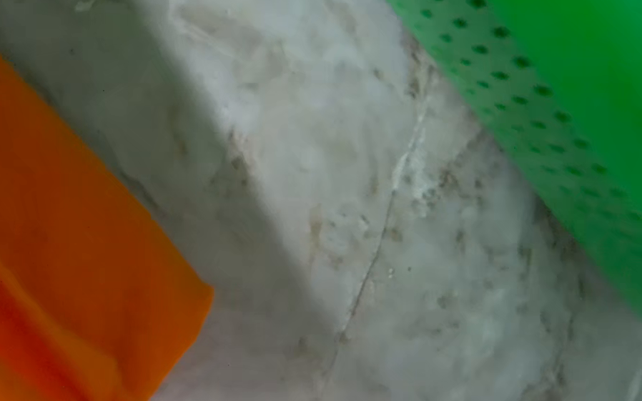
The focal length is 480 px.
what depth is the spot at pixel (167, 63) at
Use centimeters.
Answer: approx. 14.0 centimetres
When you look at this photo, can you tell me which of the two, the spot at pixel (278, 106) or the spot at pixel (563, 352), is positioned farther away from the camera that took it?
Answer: the spot at pixel (563, 352)
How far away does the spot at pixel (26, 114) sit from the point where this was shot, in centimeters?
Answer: approx. 11.6 centimetres
